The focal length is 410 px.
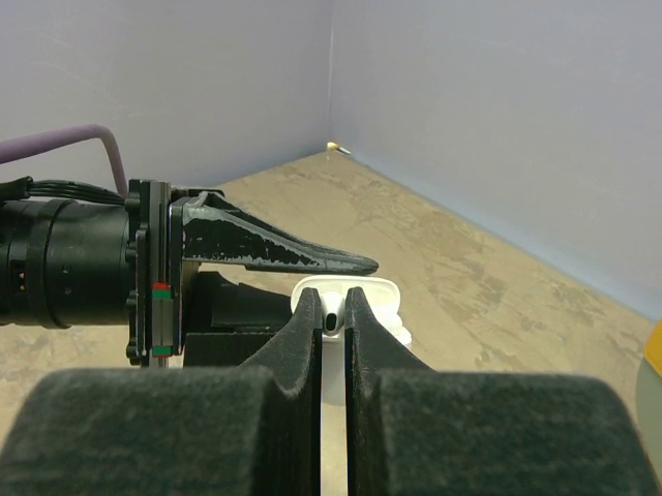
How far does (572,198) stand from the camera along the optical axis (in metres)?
0.514

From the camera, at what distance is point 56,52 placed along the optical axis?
0.482m

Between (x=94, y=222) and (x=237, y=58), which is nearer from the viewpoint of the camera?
(x=94, y=222)

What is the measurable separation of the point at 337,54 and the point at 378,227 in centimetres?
36.2

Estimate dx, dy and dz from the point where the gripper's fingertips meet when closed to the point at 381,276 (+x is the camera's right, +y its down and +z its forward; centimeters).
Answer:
(5.5, 1.3, 36.0)

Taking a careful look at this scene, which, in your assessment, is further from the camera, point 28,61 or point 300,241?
point 28,61

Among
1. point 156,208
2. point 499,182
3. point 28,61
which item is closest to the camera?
point 156,208

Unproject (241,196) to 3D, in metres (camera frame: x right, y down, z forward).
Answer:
(-0.153, -0.090, 0.645)

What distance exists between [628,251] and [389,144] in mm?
401

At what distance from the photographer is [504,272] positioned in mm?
526

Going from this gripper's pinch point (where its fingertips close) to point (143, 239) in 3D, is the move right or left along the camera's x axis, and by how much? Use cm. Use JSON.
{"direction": "left", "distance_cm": 7.0}

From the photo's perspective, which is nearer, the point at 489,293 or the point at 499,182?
the point at 489,293

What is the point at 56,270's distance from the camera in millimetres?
163

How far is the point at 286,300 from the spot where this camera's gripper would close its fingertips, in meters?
0.048

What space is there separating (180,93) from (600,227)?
60.7 cm

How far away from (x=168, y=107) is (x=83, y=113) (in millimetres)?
113

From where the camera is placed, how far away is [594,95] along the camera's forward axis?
0.454 meters

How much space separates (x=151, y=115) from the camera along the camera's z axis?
58.8 cm

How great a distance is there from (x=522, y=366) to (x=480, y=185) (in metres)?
0.300

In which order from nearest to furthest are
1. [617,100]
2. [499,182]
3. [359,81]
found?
[617,100]
[499,182]
[359,81]

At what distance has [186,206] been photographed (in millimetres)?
152

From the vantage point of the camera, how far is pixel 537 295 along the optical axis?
49.4 cm

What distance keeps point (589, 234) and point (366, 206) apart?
307 millimetres

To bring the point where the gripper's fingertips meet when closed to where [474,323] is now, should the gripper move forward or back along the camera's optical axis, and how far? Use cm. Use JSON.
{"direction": "forward", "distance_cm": 30.3}

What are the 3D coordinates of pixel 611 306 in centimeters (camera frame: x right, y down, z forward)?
(33.0, 6.4, 48.4)

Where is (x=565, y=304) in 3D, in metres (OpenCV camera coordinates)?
(0.272, 0.061, 0.483)

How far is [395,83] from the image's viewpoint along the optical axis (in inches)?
26.09
